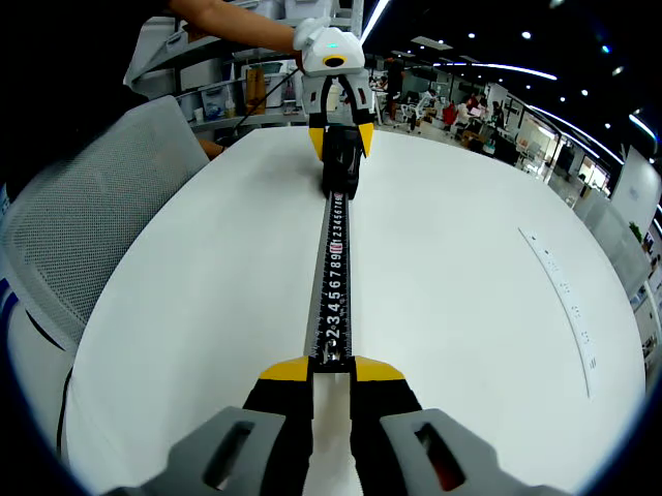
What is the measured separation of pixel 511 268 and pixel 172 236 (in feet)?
1.39

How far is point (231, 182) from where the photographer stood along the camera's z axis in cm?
30.5

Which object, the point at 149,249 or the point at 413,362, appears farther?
the point at 149,249

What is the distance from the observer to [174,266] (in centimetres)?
18.1

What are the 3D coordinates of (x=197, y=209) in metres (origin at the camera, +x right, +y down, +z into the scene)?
(-0.189, -0.063, 0.252)

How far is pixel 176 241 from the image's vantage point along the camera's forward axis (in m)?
0.21

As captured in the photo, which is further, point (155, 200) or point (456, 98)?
point (456, 98)

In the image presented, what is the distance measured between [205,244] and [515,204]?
22.07 inches

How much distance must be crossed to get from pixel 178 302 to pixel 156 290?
0.04 m

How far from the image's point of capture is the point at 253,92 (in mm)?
852

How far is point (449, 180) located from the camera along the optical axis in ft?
1.19

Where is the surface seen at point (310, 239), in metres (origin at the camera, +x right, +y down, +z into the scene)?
(-0.025, -0.016, 0.219)

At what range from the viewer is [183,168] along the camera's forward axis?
1.062 ft

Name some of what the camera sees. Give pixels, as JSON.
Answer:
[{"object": "chair", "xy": [93, 239]}]

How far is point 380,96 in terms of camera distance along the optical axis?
135.71 inches

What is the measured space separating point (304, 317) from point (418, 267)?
0.386ft

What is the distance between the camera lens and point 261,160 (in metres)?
0.37

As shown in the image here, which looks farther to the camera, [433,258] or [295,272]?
[433,258]
